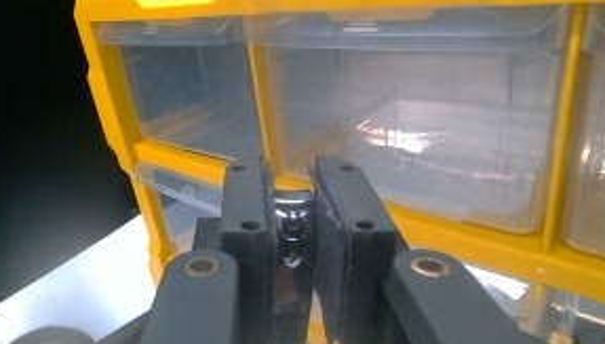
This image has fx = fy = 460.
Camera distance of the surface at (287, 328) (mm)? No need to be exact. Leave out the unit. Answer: 98
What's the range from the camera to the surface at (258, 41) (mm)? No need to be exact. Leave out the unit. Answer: 192
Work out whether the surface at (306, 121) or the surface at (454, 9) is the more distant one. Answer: surface at (306, 121)
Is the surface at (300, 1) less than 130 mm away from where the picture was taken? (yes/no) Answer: no
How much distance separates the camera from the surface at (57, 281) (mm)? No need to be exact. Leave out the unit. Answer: 519
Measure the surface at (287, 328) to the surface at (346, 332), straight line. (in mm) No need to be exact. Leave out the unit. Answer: 19
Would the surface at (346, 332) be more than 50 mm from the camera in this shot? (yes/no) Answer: yes
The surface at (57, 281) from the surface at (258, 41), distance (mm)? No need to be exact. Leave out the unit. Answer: 466
